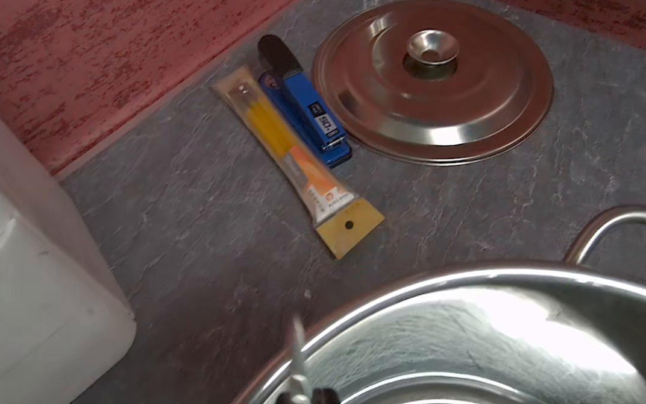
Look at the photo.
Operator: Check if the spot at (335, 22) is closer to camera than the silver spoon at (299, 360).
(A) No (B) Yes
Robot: (A) No
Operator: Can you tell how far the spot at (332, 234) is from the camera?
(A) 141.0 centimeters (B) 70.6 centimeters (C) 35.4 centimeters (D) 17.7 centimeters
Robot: (C) 35.4 centimeters
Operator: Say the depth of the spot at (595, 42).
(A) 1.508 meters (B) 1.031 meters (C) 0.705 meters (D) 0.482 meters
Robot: (D) 0.482 meters
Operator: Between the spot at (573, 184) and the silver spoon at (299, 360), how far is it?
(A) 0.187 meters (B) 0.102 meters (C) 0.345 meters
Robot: (C) 0.345 meters
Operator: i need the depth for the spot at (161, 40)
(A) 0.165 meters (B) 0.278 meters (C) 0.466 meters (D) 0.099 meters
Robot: (C) 0.466 meters
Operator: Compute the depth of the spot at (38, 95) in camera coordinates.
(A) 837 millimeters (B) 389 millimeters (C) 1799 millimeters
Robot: (B) 389 millimeters
